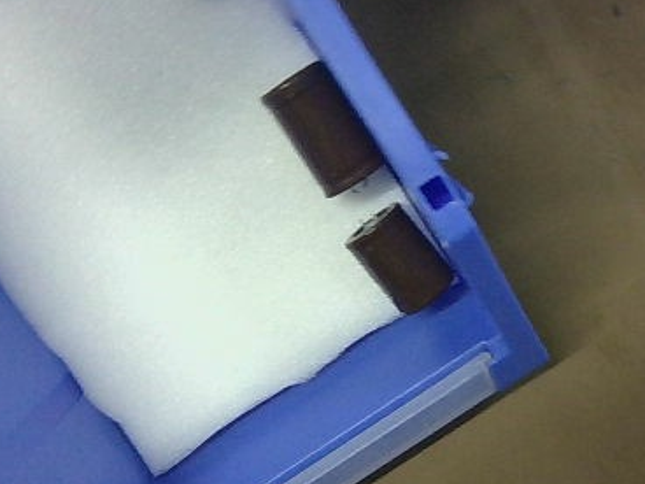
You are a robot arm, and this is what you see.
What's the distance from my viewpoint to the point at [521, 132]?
386 millimeters
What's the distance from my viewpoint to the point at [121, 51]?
356 millimeters
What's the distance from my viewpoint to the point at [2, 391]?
327 millimeters
